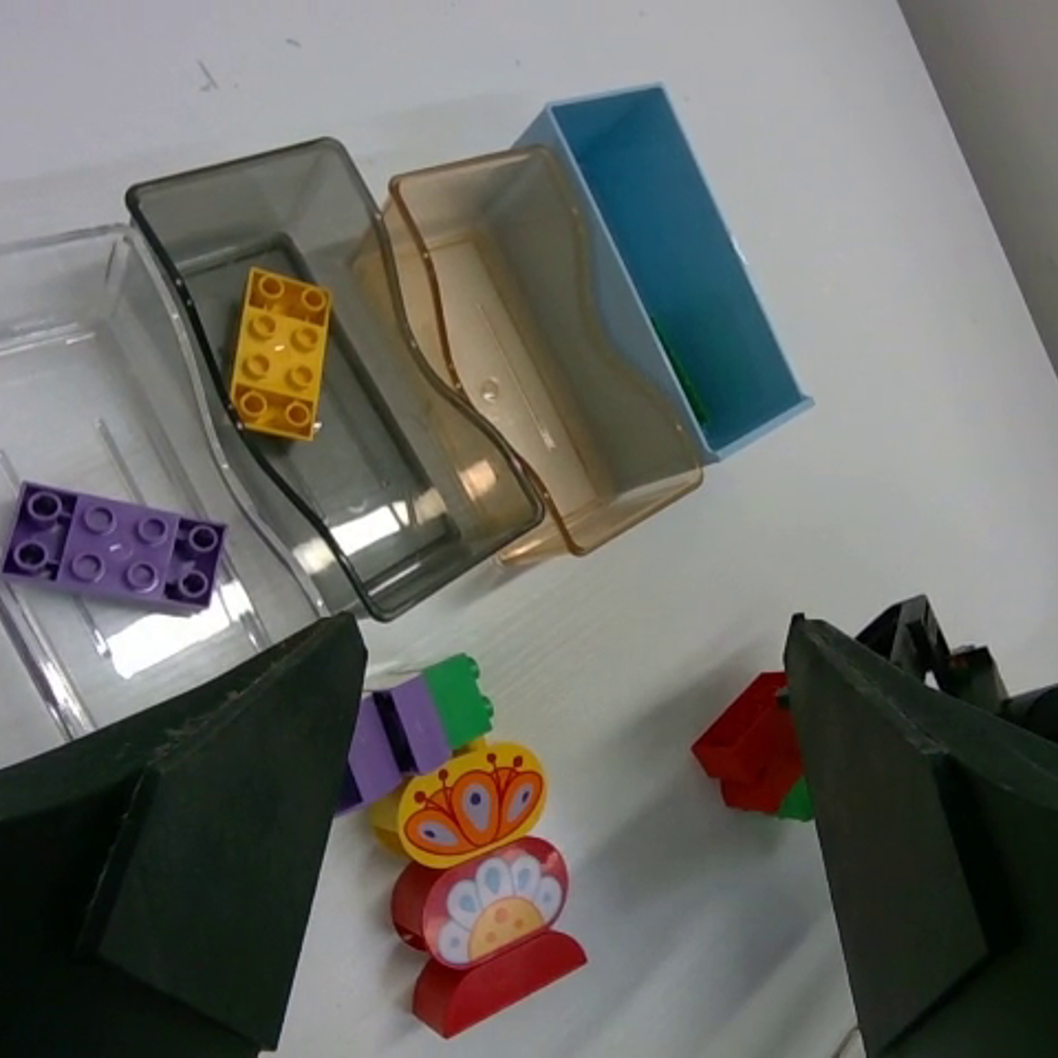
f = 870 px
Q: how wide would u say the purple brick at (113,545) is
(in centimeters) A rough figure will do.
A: 3 cm.
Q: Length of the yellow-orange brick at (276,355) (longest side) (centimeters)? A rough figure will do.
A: 6 cm.
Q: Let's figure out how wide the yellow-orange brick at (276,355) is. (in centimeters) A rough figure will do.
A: 3 cm.
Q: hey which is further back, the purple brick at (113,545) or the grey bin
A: The grey bin.
